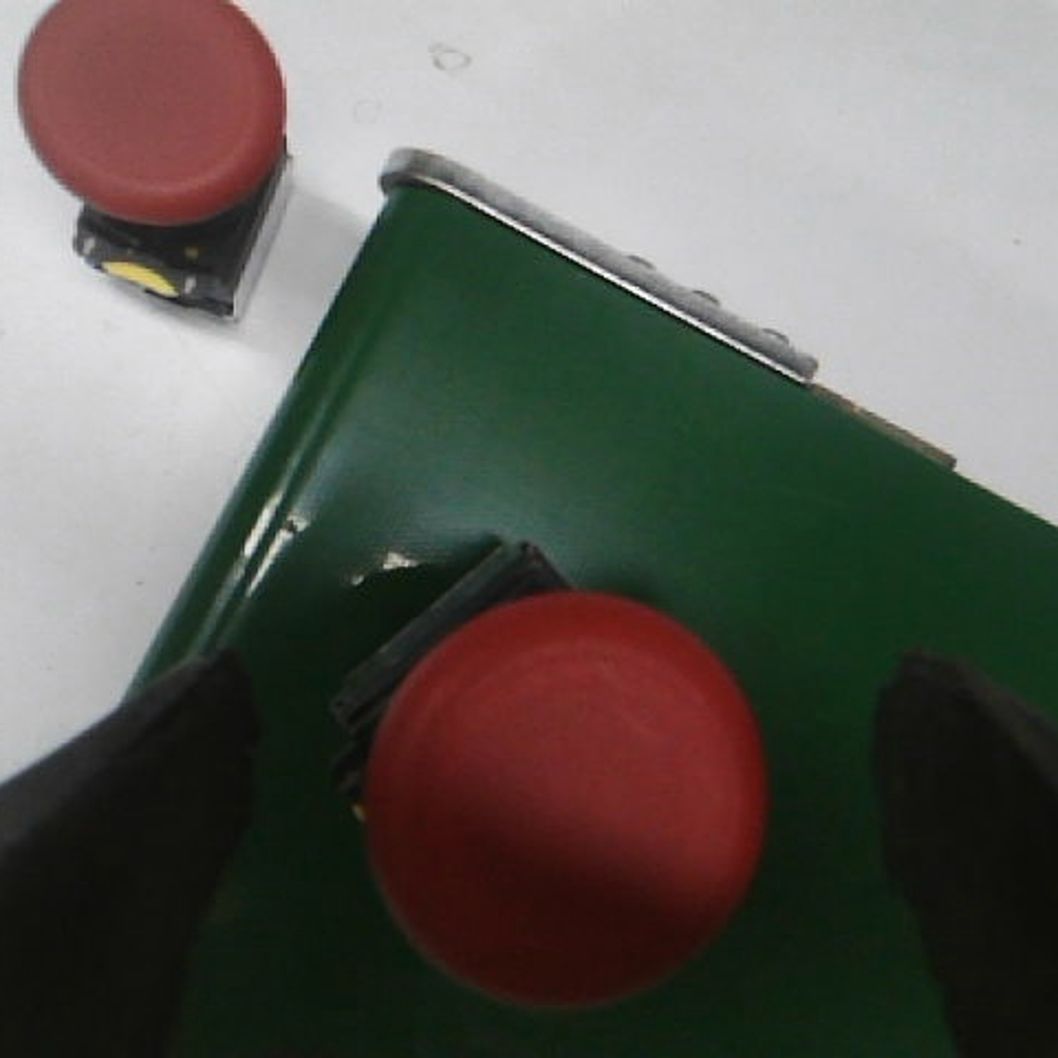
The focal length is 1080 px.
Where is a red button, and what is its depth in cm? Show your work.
Location: (565, 787)
Endpoints: (565, 594), (565, 1003)
Size in pixels = 1003 − 594 = 409 px
True size ≈ 4.3 cm
Depth = focal length × true size / size in pixels = 1080 × 4.3 / 409 = 11.4 cm
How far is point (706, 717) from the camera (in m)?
0.120
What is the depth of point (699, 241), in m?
0.262
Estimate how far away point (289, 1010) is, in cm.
16.3
